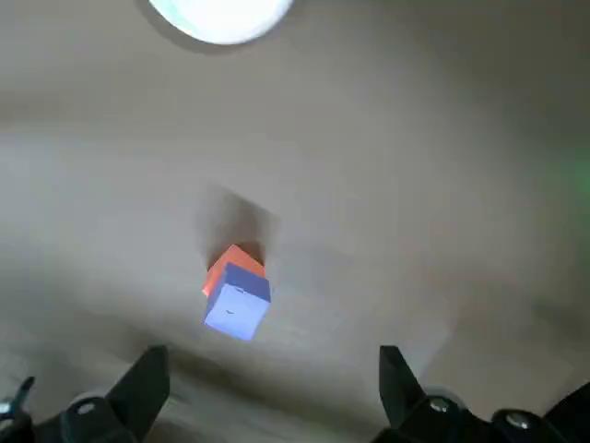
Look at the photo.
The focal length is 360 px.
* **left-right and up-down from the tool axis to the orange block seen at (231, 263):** left: 7.5 centimetres and down: 3.2 centimetres
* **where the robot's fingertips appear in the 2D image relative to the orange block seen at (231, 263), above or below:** below
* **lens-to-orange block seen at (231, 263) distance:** 45.8 centimetres
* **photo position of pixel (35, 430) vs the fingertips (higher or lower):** lower
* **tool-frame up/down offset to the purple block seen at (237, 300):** down: 6.3 centimetres
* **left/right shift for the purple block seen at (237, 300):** left: 6.0 centimetres
